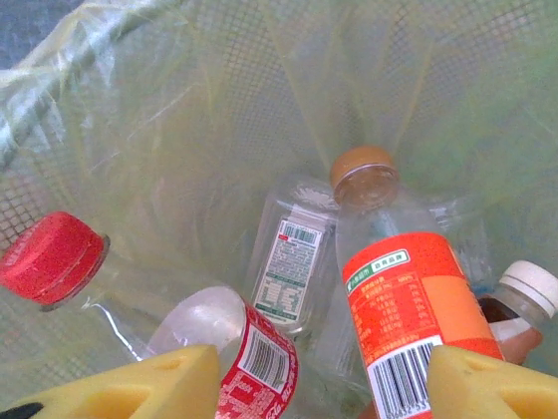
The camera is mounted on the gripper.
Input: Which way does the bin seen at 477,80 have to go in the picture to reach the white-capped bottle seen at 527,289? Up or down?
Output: Down.
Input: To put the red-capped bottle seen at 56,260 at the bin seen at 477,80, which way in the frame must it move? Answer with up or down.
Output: Up.
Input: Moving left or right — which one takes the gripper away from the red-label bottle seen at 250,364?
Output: Right.
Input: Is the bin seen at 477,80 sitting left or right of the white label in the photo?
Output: Right.
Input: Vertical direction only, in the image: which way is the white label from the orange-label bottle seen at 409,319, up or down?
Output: Up.
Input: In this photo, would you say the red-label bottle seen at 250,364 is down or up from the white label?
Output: Down.
